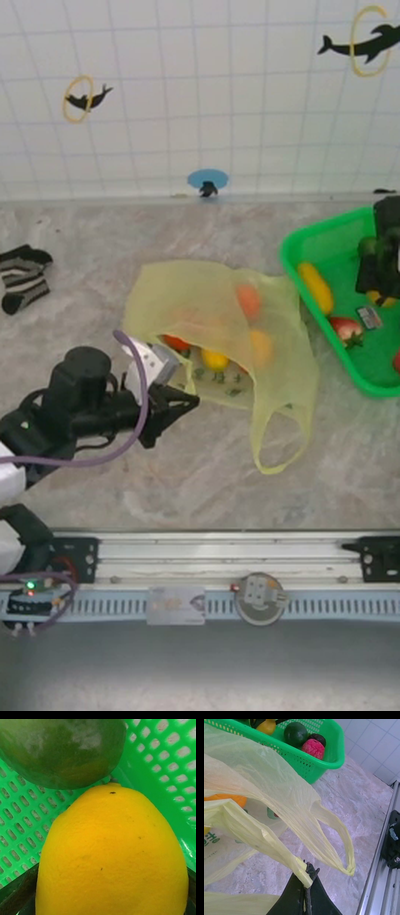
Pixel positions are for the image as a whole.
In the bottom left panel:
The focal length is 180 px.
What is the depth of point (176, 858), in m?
0.072
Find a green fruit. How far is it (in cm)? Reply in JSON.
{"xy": [48, 737], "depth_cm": 6.2}
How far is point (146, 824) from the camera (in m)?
0.072
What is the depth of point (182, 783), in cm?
9.0
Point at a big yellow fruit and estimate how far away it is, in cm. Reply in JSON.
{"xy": [112, 856], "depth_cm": 6.4}
